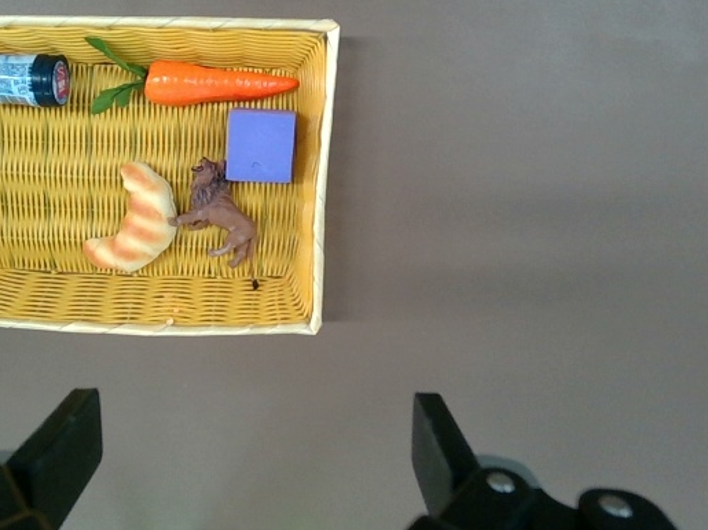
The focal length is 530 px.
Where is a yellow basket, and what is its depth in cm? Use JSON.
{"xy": [14, 184], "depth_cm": 54.7}
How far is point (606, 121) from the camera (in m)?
0.54
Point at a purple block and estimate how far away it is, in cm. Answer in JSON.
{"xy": [259, 133], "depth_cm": 47.8}
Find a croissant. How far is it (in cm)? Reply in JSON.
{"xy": [146, 235], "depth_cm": 52.2}
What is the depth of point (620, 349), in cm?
59.4
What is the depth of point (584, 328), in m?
0.59
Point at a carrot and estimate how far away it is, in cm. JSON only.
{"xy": [176, 84], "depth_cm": 49.3}
